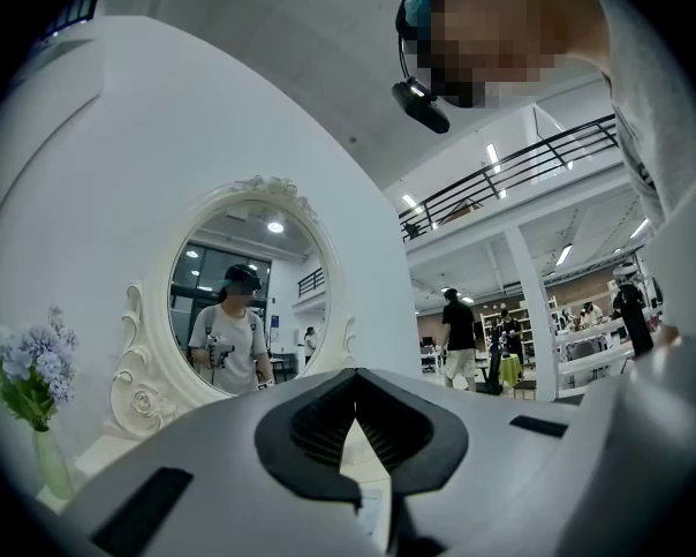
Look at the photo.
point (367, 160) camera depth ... 147.6 inches.
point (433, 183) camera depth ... 148.6 inches.
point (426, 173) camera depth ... 142.5 inches.
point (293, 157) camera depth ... 24.8 inches.
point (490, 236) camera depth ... 85.7 inches.
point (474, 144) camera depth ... 111.1 inches.
